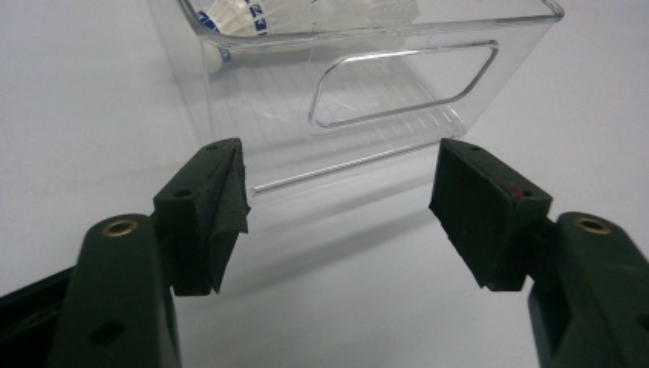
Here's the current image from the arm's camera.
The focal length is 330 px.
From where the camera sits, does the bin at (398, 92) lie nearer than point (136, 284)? no
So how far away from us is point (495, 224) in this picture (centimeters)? 8.3 centimetres
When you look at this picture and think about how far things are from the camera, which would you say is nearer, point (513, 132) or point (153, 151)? point (153, 151)
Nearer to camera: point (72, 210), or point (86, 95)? point (72, 210)
